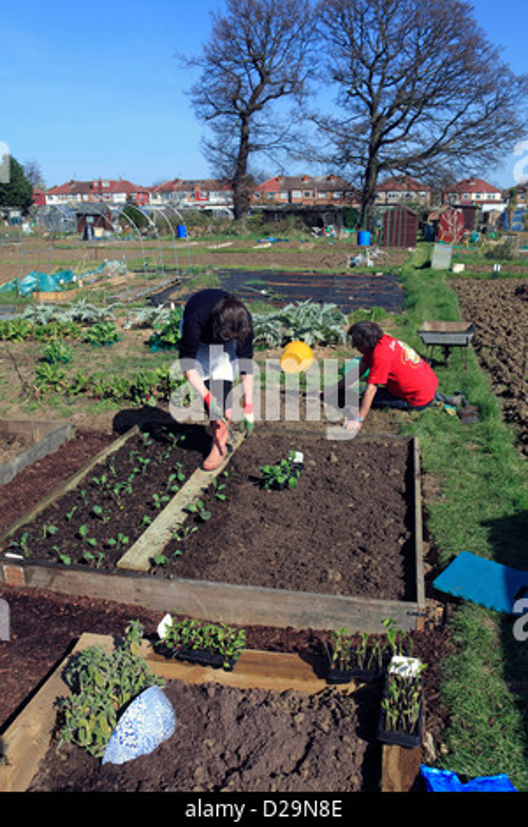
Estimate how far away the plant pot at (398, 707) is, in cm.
237.3
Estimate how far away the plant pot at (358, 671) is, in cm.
269.7
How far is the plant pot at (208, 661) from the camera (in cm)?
280.7
